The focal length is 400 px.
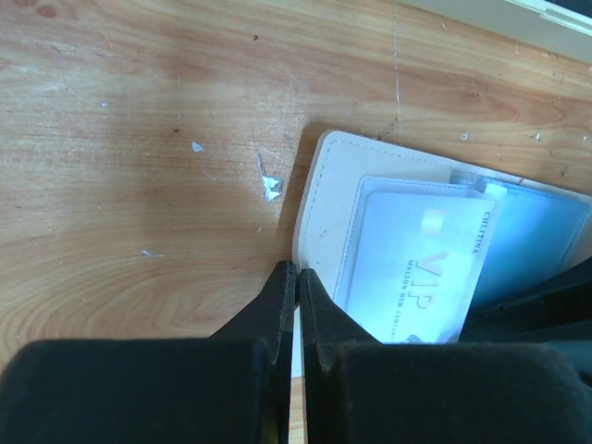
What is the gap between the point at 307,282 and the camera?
122 millimetres

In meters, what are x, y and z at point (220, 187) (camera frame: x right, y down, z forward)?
(-0.025, -0.012, 0.135)

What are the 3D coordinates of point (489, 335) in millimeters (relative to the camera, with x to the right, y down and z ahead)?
(91, 53, 184)

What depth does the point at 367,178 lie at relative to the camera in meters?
0.14

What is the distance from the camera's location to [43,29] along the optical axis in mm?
104

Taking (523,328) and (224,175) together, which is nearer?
(224,175)

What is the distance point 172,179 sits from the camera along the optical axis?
12.9cm

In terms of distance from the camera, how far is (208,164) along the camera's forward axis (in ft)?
0.43

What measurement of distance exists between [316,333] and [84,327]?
0.10 meters

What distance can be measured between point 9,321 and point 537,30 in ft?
0.63

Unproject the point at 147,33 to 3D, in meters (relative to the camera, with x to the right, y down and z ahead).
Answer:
(-0.041, -0.052, 0.112)

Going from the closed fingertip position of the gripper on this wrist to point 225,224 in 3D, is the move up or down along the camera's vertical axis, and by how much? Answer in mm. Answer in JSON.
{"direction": "up", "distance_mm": 19}

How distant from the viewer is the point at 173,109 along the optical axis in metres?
0.12

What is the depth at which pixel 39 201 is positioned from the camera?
0.12m

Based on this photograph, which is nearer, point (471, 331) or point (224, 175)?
point (224, 175)

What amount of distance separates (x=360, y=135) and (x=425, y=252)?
0.05m

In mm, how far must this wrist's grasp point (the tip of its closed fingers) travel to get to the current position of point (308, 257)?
8

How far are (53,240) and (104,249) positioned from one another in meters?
0.01

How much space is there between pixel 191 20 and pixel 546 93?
0.14 meters

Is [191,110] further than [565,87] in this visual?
No

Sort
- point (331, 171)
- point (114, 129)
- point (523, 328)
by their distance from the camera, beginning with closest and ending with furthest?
point (114, 129)
point (331, 171)
point (523, 328)

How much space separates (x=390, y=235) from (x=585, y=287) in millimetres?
98

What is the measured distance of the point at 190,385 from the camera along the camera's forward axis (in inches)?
1.26

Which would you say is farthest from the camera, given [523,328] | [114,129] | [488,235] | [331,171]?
[523,328]

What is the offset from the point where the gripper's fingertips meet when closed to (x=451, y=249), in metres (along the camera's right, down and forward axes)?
(0.060, -0.009, 0.008)

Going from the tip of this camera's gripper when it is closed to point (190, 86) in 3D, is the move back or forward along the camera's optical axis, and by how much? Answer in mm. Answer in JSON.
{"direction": "back", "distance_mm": 29}

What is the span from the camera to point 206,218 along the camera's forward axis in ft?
0.45
